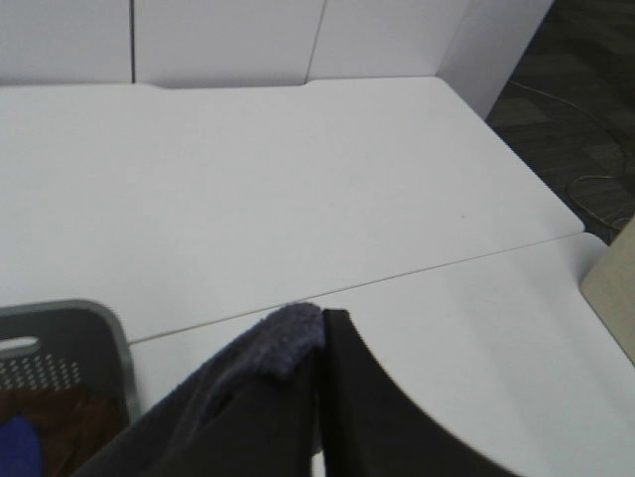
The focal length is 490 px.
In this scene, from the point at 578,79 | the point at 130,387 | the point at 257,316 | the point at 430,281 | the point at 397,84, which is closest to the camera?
the point at 130,387

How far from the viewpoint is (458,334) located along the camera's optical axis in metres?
0.771

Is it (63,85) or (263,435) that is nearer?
(263,435)

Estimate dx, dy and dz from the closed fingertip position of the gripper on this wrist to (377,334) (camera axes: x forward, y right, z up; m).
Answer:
(0.615, 0.093, -0.145)

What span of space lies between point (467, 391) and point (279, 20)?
0.833m

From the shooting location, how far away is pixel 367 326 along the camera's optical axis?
742mm

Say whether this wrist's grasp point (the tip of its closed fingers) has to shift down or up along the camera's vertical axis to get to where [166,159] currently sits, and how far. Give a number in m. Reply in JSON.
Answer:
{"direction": "up", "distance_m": 0.137}

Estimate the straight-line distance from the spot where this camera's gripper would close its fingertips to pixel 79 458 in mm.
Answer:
491

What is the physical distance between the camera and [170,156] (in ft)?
3.001

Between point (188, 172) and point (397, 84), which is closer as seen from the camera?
point (188, 172)

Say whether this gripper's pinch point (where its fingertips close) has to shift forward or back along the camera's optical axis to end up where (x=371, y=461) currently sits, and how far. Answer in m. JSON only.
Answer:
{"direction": "back", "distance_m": 0.059}

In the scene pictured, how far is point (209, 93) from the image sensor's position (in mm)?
1088

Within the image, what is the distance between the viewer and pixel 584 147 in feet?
9.360

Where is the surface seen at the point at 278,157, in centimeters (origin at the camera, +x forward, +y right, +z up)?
(98.2, -7.5, 11.9)

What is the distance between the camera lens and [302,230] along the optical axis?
85.5 centimetres

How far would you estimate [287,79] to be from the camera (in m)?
1.207

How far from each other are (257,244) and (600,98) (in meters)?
3.416

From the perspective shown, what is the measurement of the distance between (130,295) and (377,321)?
1.195 ft

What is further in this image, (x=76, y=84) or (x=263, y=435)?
(x=76, y=84)

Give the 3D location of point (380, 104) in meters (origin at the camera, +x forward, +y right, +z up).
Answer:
(1.222, 0.162, 0.279)

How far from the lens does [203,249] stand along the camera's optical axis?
2.547 feet

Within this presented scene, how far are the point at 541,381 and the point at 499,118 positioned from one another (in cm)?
241.4

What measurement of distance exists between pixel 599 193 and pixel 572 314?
198.8 centimetres

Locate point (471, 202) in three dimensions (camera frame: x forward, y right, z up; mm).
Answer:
(1019, 324, 30)

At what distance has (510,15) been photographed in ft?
4.658

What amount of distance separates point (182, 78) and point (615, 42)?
14.951 feet

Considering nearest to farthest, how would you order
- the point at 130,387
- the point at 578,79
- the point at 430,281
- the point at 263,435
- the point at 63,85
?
the point at 263,435 < the point at 130,387 < the point at 430,281 < the point at 63,85 < the point at 578,79
